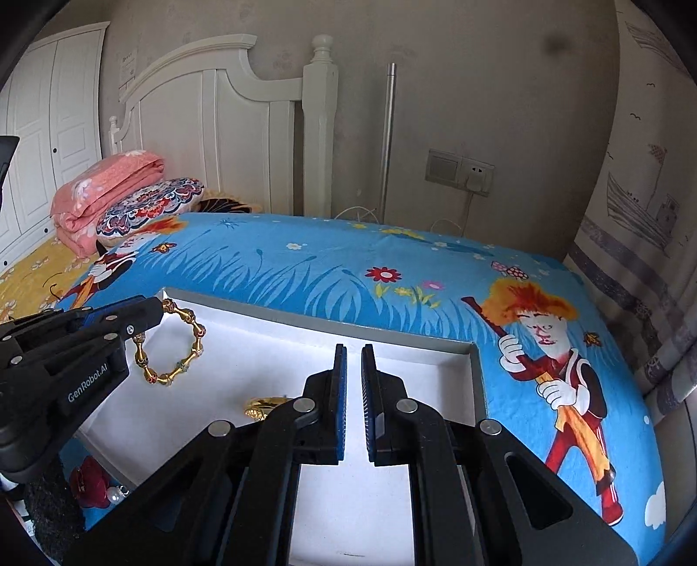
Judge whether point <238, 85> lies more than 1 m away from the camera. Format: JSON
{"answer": false}
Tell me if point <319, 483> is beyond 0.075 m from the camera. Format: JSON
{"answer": true}
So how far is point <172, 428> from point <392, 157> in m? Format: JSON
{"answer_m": 0.734}
